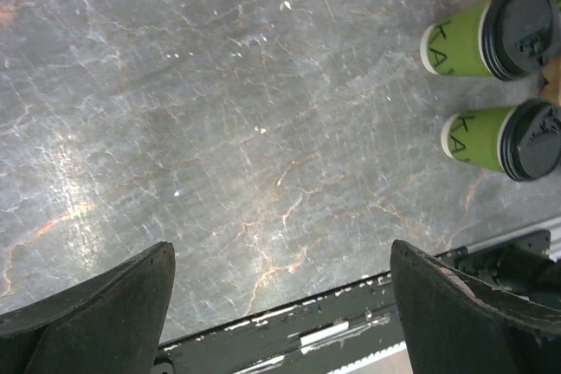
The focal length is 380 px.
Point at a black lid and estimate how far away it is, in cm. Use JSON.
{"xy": [535, 136], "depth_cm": 39.0}
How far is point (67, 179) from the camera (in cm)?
33.9
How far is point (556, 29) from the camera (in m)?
0.363
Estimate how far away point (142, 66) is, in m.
0.342
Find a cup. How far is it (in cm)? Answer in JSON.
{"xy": [510, 140], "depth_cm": 38.6}
